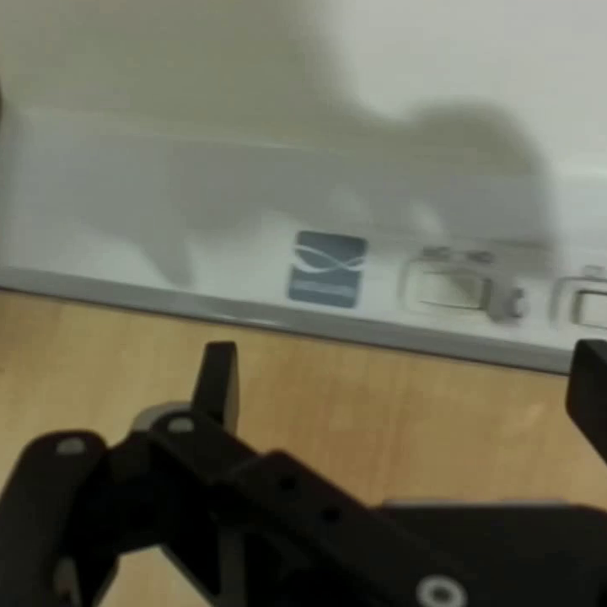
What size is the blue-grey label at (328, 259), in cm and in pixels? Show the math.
True span ≈ 2.3 cm
Endpoints: (321, 304), (333, 234)
Span in pixels = sqrt((333 - 321)^2 + (304 - 234)^2) = 71 px
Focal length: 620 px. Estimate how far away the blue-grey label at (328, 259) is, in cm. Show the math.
Distance from the camera = focal length * true span / span in pixels = 620 * 2.3 / 71 = 20.1 cm
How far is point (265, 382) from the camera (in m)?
0.188
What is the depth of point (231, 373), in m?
0.139
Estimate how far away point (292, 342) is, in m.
0.188
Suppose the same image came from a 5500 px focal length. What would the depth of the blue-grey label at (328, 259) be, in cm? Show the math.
Distance from the camera = focal length * true span / span in pixels = 5500 * 2.3 / 71 = 178.2 cm
